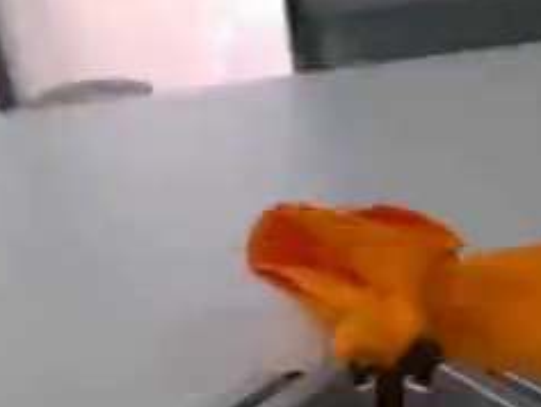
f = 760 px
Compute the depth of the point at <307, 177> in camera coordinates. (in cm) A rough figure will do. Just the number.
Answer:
38
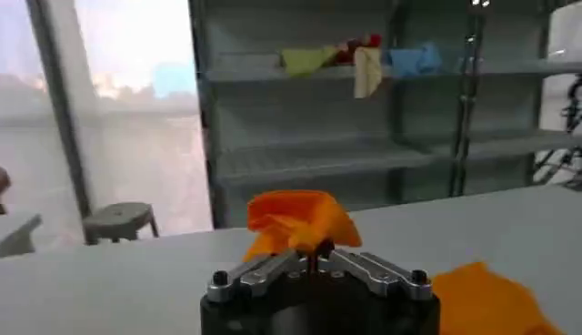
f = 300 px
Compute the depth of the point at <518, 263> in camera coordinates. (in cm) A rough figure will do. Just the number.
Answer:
43
